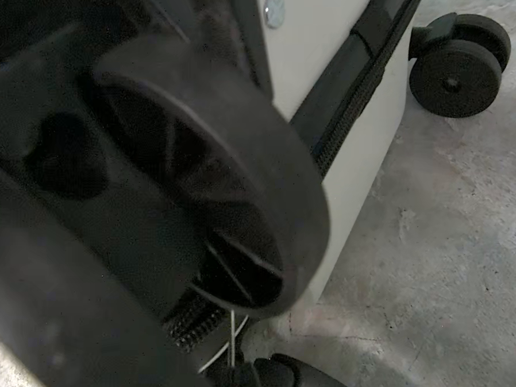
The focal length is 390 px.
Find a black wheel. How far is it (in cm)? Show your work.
Position in the image: (455, 80)
Endpoints: (443, 116), (468, 41)
Span in pixels = sqrt((468 - 443)^2 + (116 - 41)^2) = 79 px
True span ≈ 5.3 cm
Depth = focal length * true span / span in pixels = 390 * 5.3 / 79 = 26.2 cm
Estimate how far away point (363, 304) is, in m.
0.226
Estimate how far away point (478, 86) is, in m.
0.266
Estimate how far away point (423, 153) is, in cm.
27.9
